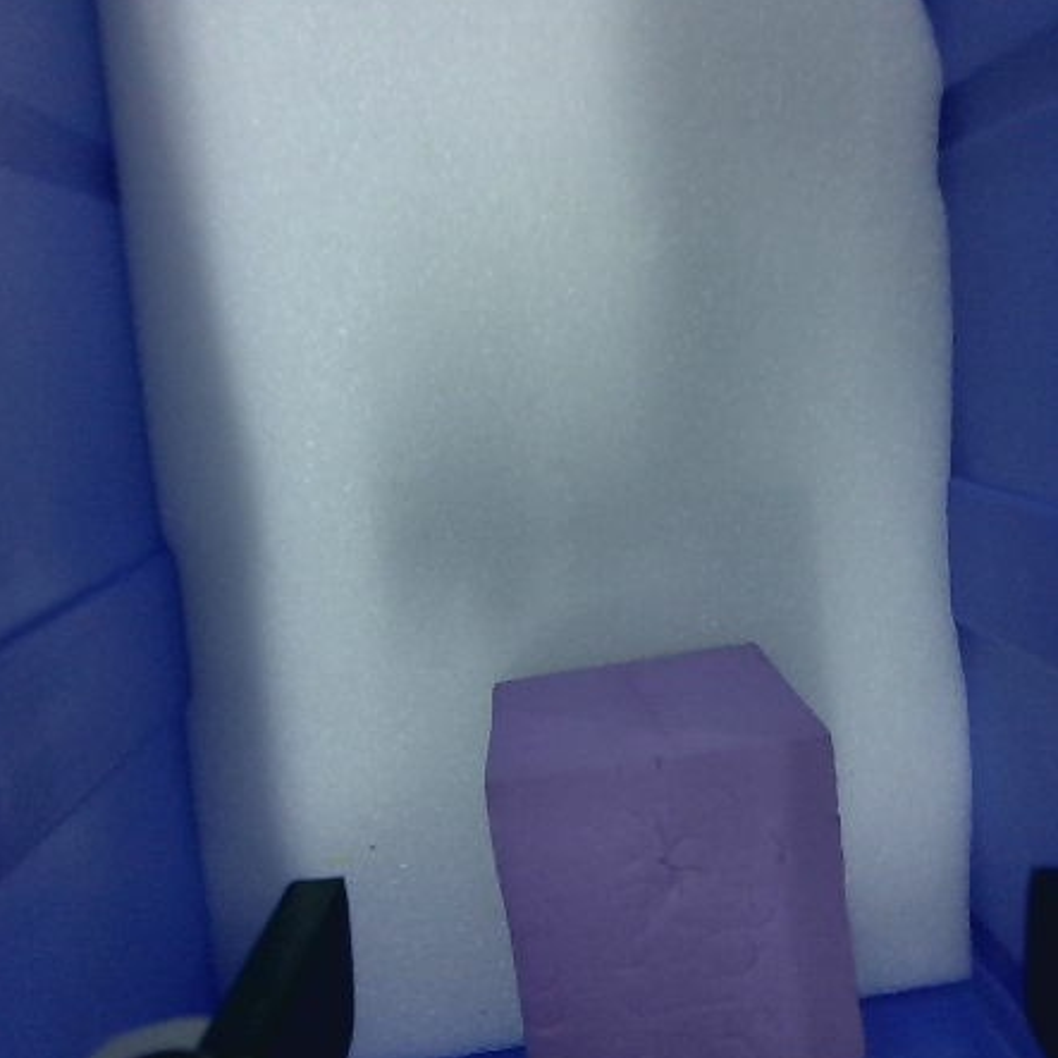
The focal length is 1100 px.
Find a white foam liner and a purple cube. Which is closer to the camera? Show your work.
White foam liner: at (519, 359), depth ≈ 23.1 cm
Purple cube: at (669, 851), depth ≈ 18.4 cm
Compare the depths: 18.4 < 23.1
Closer: purple cube
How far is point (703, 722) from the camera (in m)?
0.196
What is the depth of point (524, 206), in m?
0.228
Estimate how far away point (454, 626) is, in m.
0.236
